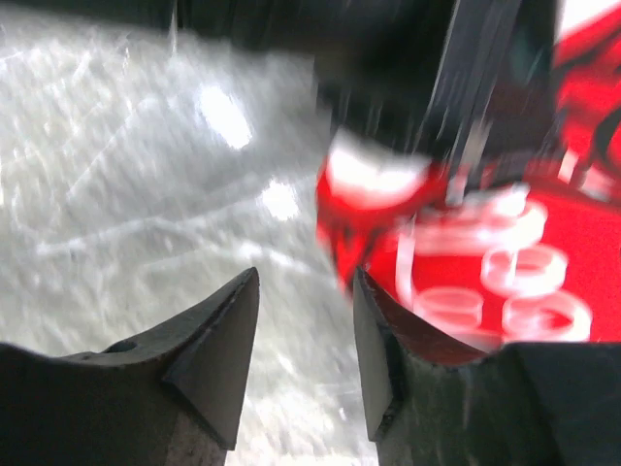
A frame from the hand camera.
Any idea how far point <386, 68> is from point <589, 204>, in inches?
About 4.9 in, straight-line.
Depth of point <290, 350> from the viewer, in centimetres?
24.5 cm, roughly.
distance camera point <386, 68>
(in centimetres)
Estimated at 10.3 cm.
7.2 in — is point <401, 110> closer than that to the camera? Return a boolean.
True
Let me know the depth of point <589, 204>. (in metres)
Approximately 0.167 m.
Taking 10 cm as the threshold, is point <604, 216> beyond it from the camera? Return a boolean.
True
